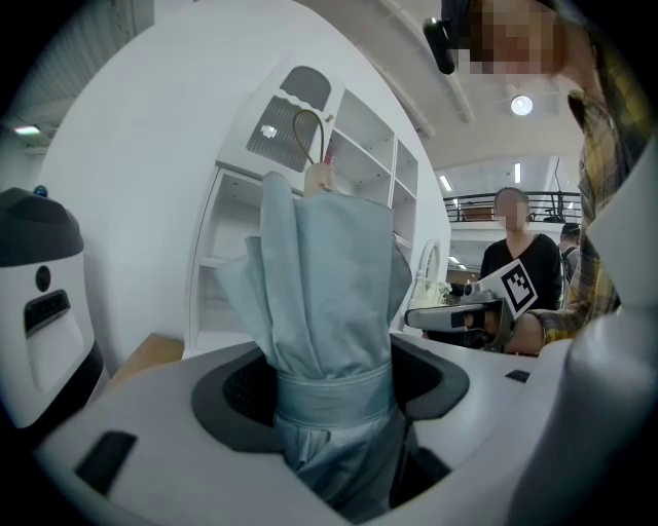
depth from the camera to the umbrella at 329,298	7.6 centimetres.
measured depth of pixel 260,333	7.8 centimetres.
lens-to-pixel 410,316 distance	18.7 centimetres.
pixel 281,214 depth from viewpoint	7.7 centimetres.
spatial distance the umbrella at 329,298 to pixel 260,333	4.4 centimetres.
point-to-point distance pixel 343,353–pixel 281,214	8.0 centimetres.
